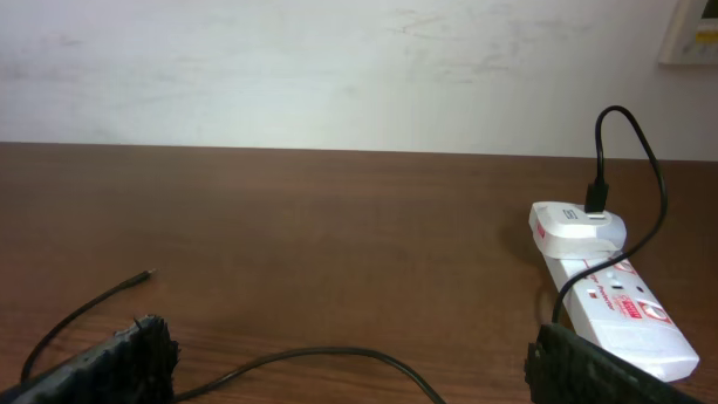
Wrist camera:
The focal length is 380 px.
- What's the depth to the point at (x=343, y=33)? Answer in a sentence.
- The camera sees the point at (x=343, y=33) at a depth of 54.6cm.
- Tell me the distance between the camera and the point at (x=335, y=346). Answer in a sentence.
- From the viewpoint of this photo, the point at (x=335, y=346) is 29.8cm away.
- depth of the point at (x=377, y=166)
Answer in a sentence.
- The point at (x=377, y=166) has a depth from the camera of 58.2cm.
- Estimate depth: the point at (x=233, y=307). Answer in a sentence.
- The point at (x=233, y=307) lies at roughly 33.4cm from the camera.
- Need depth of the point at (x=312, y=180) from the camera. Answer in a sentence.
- The depth at the point at (x=312, y=180) is 54.7cm.
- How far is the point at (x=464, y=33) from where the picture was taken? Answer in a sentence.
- The point at (x=464, y=33) appears at a camera distance of 52.6cm.
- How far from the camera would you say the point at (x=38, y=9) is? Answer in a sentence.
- The point at (x=38, y=9) has a depth from the camera of 58.1cm.
